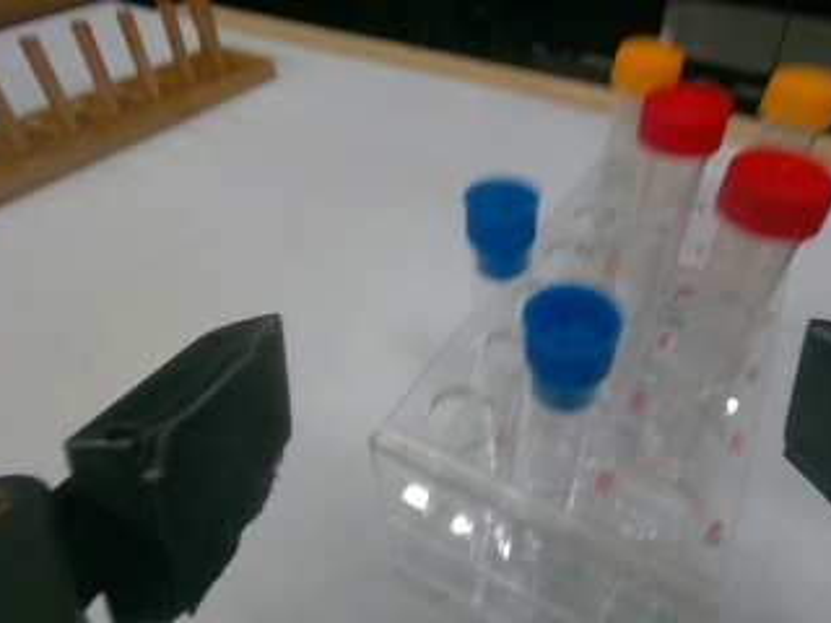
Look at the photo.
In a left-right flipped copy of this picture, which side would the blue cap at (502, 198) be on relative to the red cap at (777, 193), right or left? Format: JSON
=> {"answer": "right"}
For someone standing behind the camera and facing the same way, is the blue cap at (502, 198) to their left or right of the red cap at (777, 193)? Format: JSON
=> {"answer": "left"}
